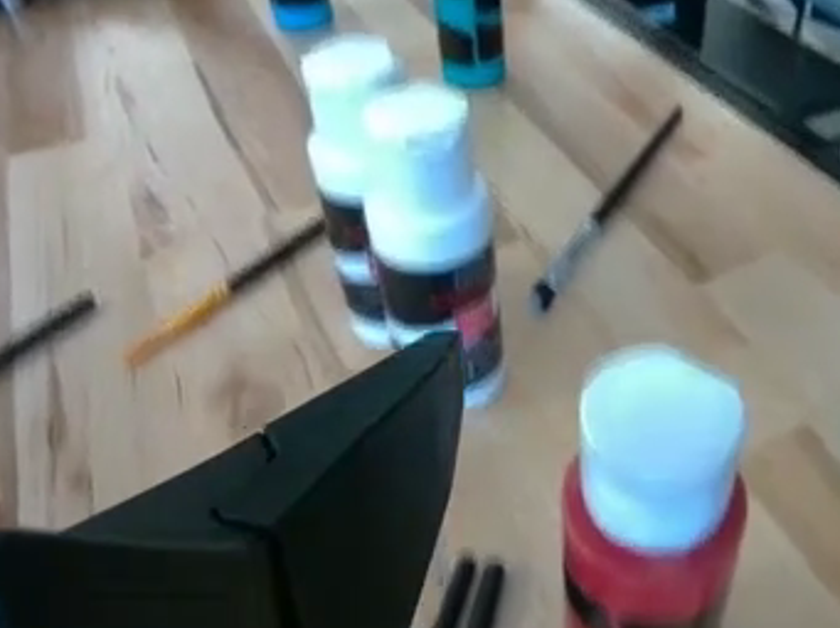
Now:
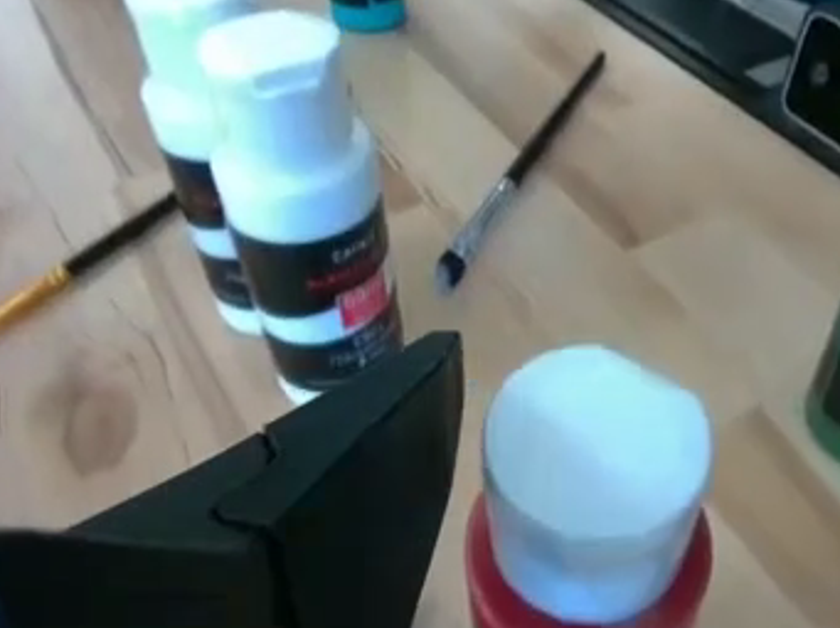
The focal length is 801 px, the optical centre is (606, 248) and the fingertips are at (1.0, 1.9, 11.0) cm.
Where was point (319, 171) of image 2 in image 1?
[448, 213]
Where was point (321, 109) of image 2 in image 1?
[453, 164]
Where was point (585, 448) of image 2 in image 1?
[654, 423]
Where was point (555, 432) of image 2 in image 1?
[631, 407]
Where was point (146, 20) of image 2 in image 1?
[318, 92]
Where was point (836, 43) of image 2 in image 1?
out of view
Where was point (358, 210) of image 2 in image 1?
[476, 245]
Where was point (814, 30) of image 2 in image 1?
out of view
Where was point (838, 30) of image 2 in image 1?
out of view
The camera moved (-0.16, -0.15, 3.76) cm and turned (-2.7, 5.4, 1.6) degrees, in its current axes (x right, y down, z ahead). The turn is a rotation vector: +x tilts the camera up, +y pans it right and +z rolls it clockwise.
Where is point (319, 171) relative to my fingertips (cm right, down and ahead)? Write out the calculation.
Same point in image 1: (448, 213)
Lens distortion: small
Corrected for the turn = (448, 213) rotated by (2.7, -5.4, -1.6) degrees = (366, 179)
Shift in x = 366 - 319 = 47 px
Pixels from centre = 366 - 606 = -240 px
Depth = (focal length * move right - pixels from centre * move ahead) / shift = (801 * (-0.16) - (-240) * 3.76) / 47 = (-128.16 - (-902.4)) / 47 = 774.24 / 47 = 16.5 cm
Right of the camera = (x - centre x) * depth / focal length = (319 - 606) * 16.5 / 801 = -5.9 cm
Down from the camera = (y - centre y) * depth / focal length = (171 - 248) * 16.5 / 801 = -1.6 cm
From the fingertips = (right, down, depth) - fingertips = (-5.9, -1.6, 16.5) - (1.0, 1.9, 11.0) = (-6.9, -3.5, 5.5) cm
Between the fingers? no
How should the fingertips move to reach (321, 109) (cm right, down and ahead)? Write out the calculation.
Same point in image 1: (453, 164)
Lens distortion: small
Corrected for the turn = (453, 164) rotated by (2.7, -5.4, -1.6) degrees = (369, 129)
Shift in x = 369 - 321 = 48 px
Pixels from centre = 369 - 606 = -237 px
Depth = (focal length * move right - pixels from centre * move ahead) / shift = (801 * (-0.16) - (-237) * 3.76) / 48 = (-128.16 - (-891.12)) / 48 = 762.96 / 48 = 15.9 cm
Right of the camera = (x - centre x) * depth / focal length = (321 - 606) * 15.9 / 801 = -5.7 cm
Down from the camera = (y - centre y) * depth / focal length = (109 - 248) * 15.9 / 801 = -2.8 cm
From the fingertips = (right, down, depth) - fingertips = (-5.7, -2.8, 15.9) - (1.0, 1.9, 11.0) = (-6.7, -4.7, 4.9) cm
Between the fingers? no
